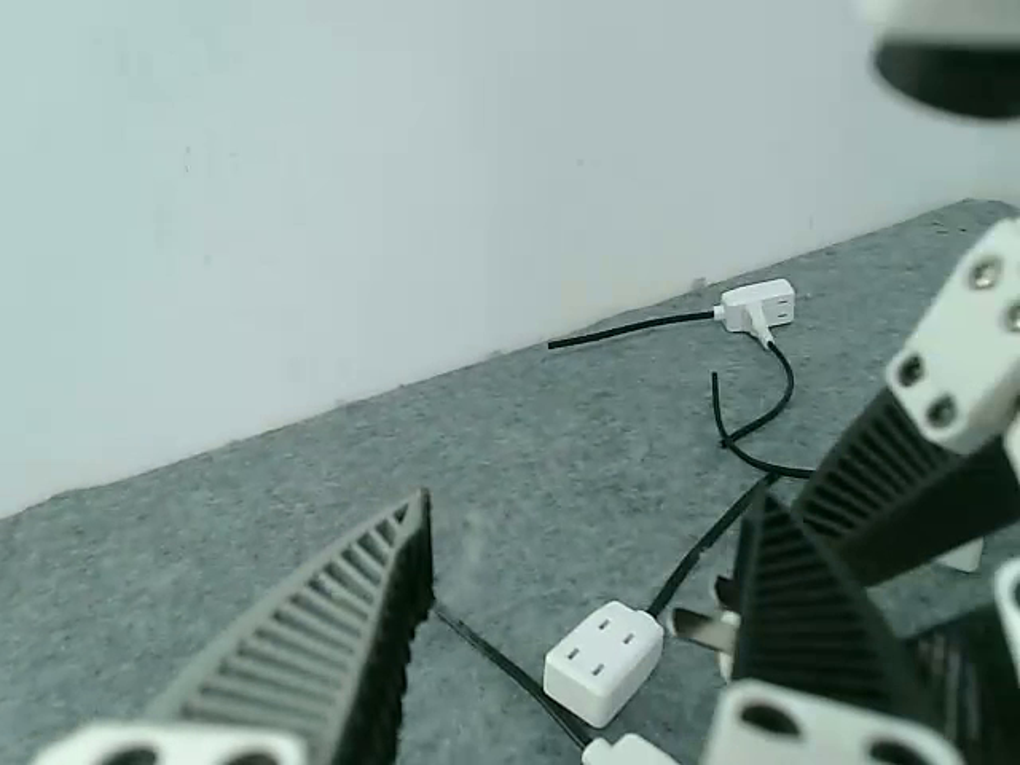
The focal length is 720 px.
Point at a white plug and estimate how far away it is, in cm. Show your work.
Location: (600, 665)
Edge pixels: (563, 704), (644, 614)
Apparent size = √((644 - 563)² + (704 - 614)²) = 121 px
True size ≈ 4.9 cm
Distance from the camera = focal length · true size / apparent size = 720 · 4.9 / 121 = 29.2 cm
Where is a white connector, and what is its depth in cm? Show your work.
Location: (749, 309)
Edge pixels: (734, 330), (785, 280)
Apparent size = √((785 - 734)² + (330 - 280)²) = 71 px
True size ≈ 5.0 cm
Distance from the camera = focal length · true size / apparent size = 720 · 5.0 / 71 = 50.7 cm
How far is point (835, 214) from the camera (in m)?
0.655
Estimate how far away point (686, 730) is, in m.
0.276
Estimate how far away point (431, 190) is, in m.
0.491
